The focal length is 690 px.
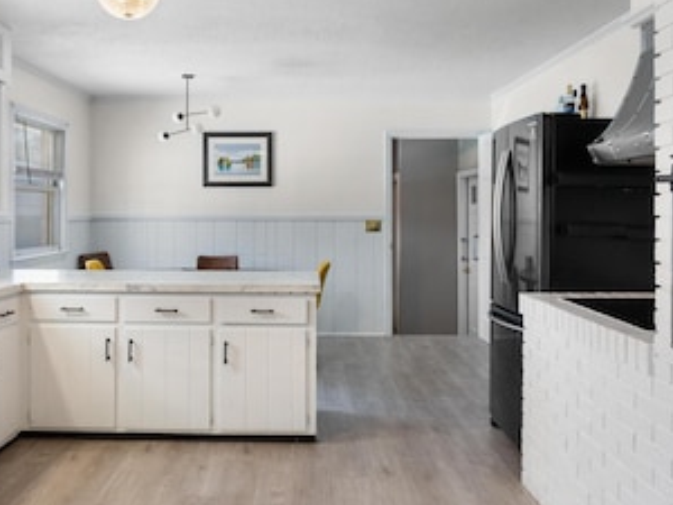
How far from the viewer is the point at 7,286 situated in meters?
3.38

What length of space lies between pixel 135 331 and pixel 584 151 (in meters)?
2.40

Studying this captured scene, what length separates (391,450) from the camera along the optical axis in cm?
360

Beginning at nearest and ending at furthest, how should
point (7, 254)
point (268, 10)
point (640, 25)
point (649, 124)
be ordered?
point (649, 124), point (640, 25), point (268, 10), point (7, 254)

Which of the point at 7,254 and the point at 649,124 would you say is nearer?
the point at 649,124

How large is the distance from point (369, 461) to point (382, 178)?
3620 millimetres

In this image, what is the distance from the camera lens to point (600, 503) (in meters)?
2.38

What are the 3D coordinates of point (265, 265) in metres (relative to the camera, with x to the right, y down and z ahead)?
(-0.69, 0.12, 6.64)

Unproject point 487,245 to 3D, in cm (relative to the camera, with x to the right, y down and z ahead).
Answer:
(133, -7, 627)

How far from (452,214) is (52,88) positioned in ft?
13.9

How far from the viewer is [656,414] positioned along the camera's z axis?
6.62ft

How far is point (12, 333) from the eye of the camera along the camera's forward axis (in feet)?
11.3

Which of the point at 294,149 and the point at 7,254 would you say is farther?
the point at 294,149

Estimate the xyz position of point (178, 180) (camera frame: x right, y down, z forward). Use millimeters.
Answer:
(-1537, -701, 6571)

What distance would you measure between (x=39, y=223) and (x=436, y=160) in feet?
13.5

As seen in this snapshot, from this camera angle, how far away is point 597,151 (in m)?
2.86

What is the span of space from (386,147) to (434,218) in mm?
1300

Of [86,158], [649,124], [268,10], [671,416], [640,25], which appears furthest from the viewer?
[86,158]

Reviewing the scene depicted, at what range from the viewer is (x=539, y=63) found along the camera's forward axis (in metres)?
5.10

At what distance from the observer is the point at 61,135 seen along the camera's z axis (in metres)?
5.77

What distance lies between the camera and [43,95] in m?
5.29

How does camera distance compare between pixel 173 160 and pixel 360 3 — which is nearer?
pixel 360 3

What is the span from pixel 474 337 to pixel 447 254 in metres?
1.15
